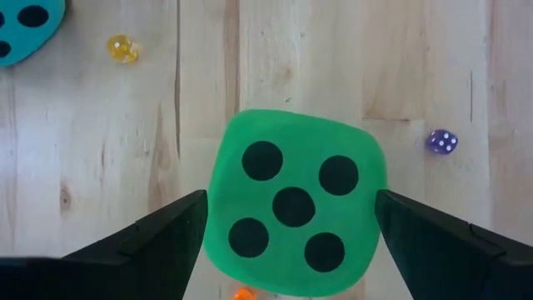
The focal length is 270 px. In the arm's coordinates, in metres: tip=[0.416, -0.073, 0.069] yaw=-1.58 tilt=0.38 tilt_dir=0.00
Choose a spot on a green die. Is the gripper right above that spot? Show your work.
Green die: pixel (298, 178)
Where the gripper would land: (293, 199)
Gap right in the picture ~ 0.002 m
Gap up in the picture ~ 0.009 m
Picture right, in the arm's axes = (cos(yaw), sin(yaw)) = (cos(-1.58), sin(-1.58)) = (-0.009, -1.000)
Picture up, in the arm's axes = (-sin(yaw), cos(yaw)) = (1.000, -0.009)
Move = gap right * picture right + gap up * picture up = 0.002 * (-0.009, -1.000) + 0.009 * (1.000, -0.009) = (0.009, -0.002) m
Target = tip + move = (0.416, -0.073) + (0.009, -0.002) = (0.425, -0.075) m
Length of the move = sqrt(0.009**2 + (-0.002)**2) = 0.009 m
Lined up (within 0.02 m)? 0.009 < 0.02, so yes
